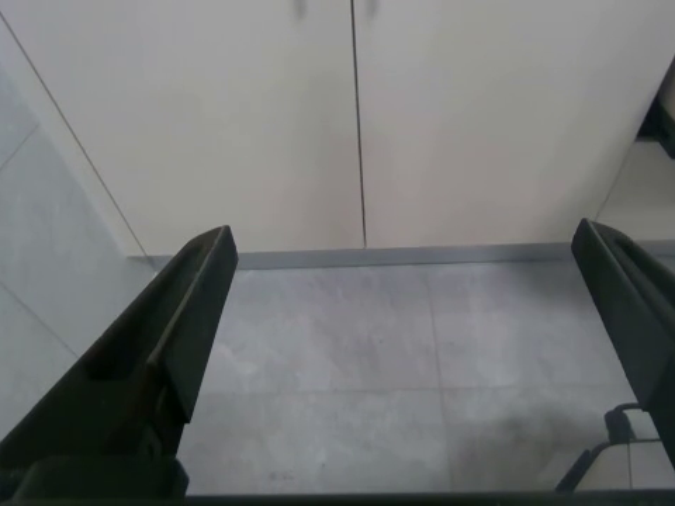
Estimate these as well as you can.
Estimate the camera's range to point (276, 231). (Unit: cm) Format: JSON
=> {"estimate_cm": 81.7}
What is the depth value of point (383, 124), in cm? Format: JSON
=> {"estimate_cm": 64.8}
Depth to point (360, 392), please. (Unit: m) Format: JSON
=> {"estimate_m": 0.784}
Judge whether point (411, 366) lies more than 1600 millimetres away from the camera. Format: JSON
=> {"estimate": false}
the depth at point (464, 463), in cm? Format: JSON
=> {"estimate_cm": 69.6}
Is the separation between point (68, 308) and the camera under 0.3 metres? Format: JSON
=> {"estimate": false}
